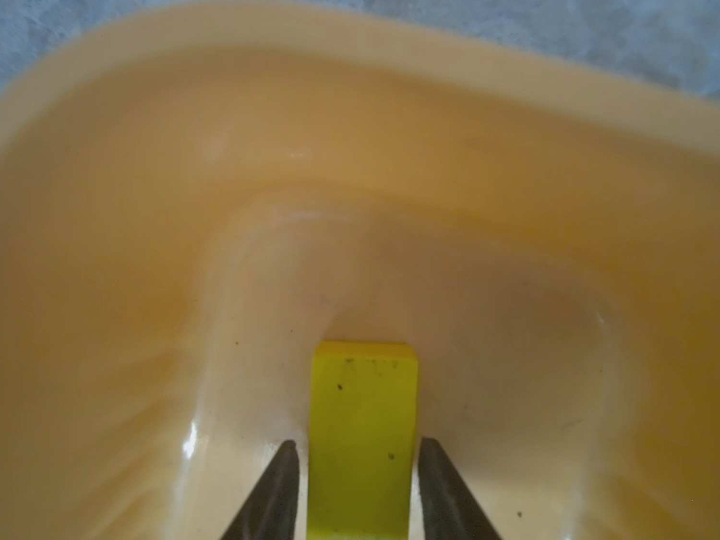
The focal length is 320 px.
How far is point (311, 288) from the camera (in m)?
0.10
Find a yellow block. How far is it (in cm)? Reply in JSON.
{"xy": [364, 375], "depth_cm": 8.9}
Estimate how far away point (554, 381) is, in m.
0.10
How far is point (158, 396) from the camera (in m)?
0.11
